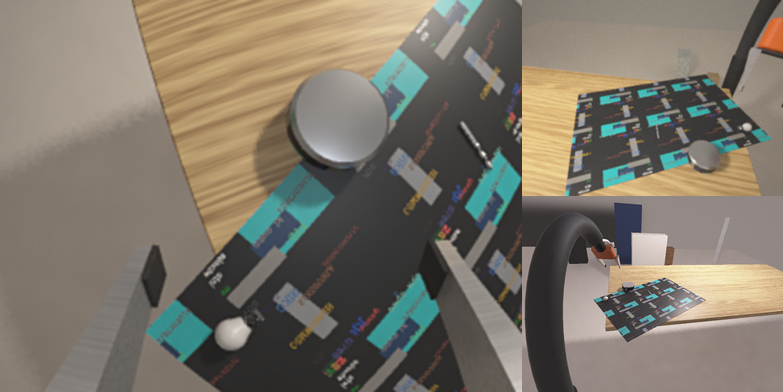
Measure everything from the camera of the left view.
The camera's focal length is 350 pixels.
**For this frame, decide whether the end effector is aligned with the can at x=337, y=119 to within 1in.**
Nope.

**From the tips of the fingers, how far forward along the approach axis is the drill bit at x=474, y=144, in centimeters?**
20.6cm.

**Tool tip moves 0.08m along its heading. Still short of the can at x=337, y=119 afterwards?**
Yep.

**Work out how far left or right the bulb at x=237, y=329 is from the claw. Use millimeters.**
33mm to the left.

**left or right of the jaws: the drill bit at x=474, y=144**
Right.

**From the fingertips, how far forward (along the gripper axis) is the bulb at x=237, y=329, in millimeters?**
83mm.

